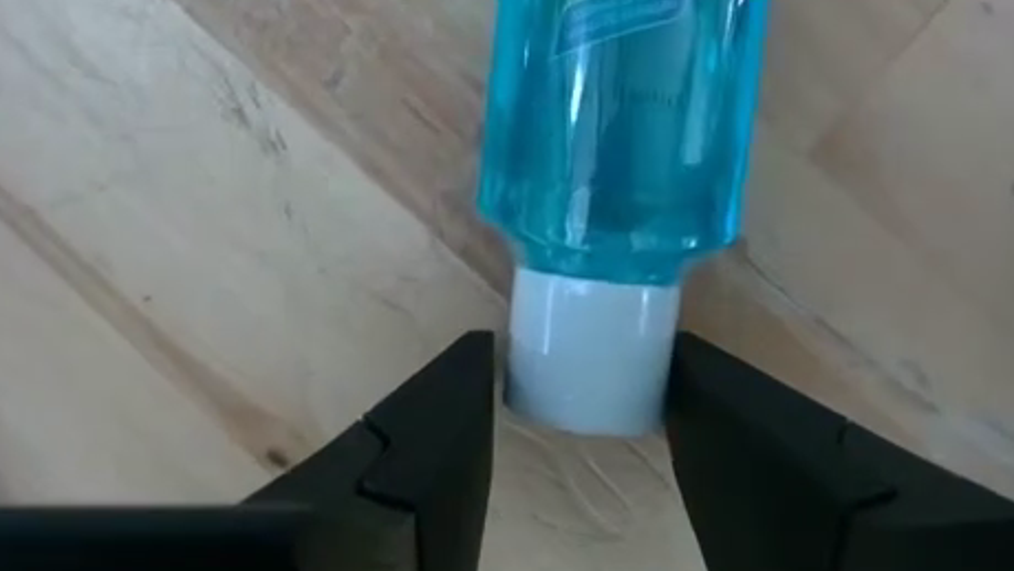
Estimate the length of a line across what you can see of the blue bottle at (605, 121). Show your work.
Real span ~ 3.4 cm
Edge pixels: (485, 108), (750, 138)
Span in the image = sqrt((750 - 485)**2 + (138 - 108)**2) = 267 px
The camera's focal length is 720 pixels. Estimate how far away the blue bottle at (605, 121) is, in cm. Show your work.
Depth = focal length * real span / span in the image = 720 * 3.4 / 267 = 9.2 cm
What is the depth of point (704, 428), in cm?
8.7
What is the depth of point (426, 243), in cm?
10.6
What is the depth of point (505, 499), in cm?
10.6
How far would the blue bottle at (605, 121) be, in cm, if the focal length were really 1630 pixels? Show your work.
Depth = focal length * real span / span in the image = 1630 * 3.4 / 267 = 20.8 cm
